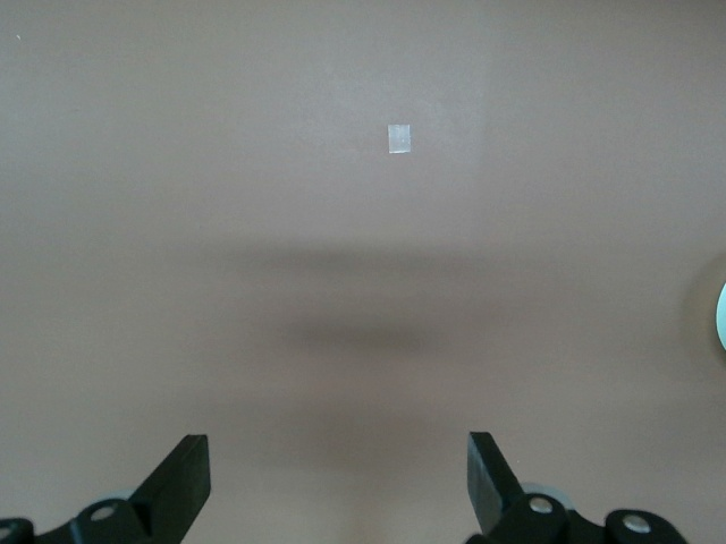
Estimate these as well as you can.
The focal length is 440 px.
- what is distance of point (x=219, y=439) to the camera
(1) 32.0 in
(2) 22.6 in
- (2) 22.6 in
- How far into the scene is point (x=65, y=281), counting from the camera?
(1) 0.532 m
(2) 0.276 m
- (1) 0.532 m
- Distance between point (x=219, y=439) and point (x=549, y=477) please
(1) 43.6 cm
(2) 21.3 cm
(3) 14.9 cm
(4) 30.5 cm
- (1) 43.6 cm
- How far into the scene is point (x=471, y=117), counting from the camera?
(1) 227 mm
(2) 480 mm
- (2) 480 mm
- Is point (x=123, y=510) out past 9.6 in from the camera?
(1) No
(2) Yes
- (1) No
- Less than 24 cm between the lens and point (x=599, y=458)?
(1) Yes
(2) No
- (2) No
